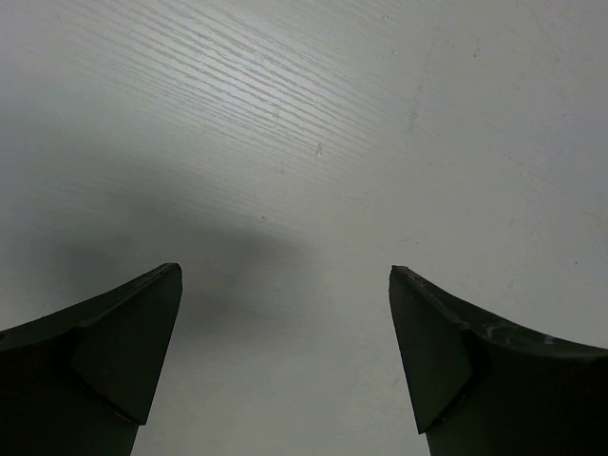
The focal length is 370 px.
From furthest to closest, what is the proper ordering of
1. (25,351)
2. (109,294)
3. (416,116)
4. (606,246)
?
(606,246) > (416,116) > (109,294) > (25,351)

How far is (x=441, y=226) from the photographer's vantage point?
0.26 meters

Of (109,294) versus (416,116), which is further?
(416,116)

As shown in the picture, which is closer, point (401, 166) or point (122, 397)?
point (122, 397)

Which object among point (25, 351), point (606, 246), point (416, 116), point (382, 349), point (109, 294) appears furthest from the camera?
point (606, 246)

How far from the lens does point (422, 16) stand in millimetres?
218

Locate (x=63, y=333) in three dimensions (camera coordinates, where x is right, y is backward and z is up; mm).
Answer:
(-50, -78, -22)

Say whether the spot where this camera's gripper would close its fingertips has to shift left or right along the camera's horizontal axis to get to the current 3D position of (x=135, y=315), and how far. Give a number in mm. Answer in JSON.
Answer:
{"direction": "left", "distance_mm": 42}

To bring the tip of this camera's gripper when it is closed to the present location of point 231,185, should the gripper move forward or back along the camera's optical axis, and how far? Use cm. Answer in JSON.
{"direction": "forward", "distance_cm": 6.2}

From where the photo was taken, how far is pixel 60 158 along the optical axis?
183 mm

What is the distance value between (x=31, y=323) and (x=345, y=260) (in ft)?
0.61

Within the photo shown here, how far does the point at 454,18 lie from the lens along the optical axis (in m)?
0.23

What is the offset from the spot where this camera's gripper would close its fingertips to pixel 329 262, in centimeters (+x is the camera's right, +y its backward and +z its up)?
(2.6, -9.4, -0.3)

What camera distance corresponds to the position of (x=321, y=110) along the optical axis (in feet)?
0.71

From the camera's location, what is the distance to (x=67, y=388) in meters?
0.08

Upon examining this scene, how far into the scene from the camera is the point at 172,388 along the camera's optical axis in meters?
0.23

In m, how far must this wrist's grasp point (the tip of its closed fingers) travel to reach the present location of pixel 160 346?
0.05

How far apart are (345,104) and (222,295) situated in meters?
0.14

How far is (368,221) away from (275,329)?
9.3 centimetres

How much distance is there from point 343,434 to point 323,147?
21.9 cm

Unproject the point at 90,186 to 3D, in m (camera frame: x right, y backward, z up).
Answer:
(-0.106, -0.191, 0.023)

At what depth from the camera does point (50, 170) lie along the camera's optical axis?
7.23 inches

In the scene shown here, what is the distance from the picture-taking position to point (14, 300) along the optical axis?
194 mm

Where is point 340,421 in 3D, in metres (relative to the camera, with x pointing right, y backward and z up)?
(0.033, -0.283, -0.145)

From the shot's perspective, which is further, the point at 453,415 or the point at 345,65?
the point at 345,65

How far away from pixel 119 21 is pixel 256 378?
0.724 feet

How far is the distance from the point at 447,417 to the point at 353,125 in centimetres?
17.2
